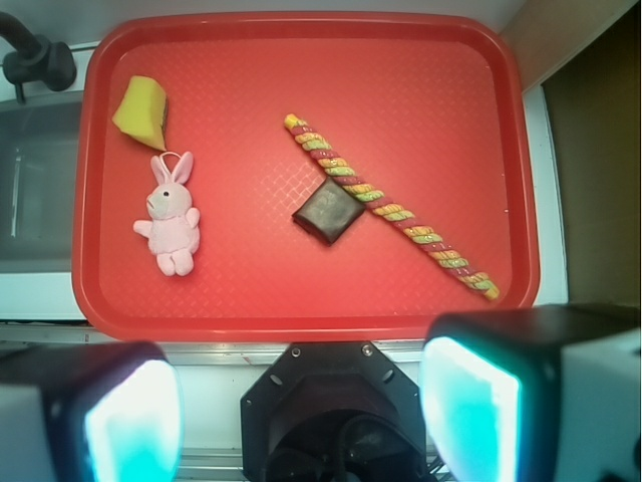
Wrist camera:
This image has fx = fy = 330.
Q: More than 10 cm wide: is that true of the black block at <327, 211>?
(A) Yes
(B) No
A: (B) No
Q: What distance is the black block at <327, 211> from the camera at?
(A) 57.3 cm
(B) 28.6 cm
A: (B) 28.6 cm
